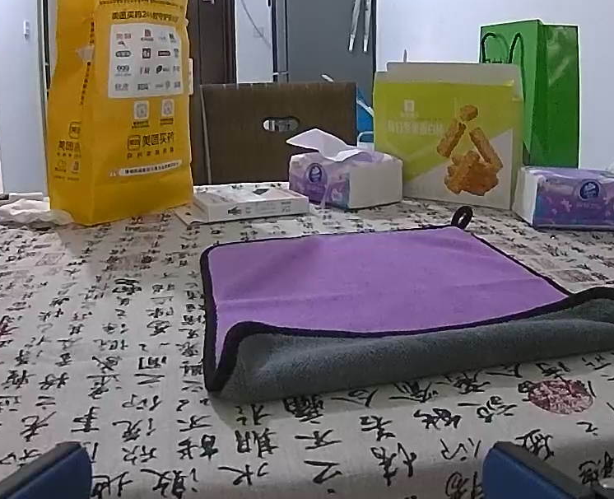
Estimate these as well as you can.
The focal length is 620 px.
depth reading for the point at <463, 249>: 587 millimeters.
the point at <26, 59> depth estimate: 3177 millimeters.
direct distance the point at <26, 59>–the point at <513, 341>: 3511 millimeters.
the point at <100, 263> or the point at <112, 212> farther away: The point at <112, 212>.
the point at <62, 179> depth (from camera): 757 millimeters.
